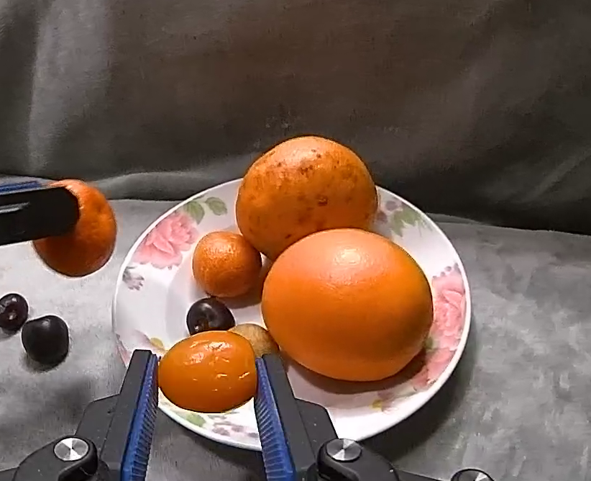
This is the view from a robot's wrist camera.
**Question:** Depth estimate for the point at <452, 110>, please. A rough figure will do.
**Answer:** 25cm

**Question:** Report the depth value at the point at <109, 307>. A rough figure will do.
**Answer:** 24cm

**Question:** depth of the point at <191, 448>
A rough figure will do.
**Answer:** 18cm

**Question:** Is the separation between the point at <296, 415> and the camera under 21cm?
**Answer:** yes

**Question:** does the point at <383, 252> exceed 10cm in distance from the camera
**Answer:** yes

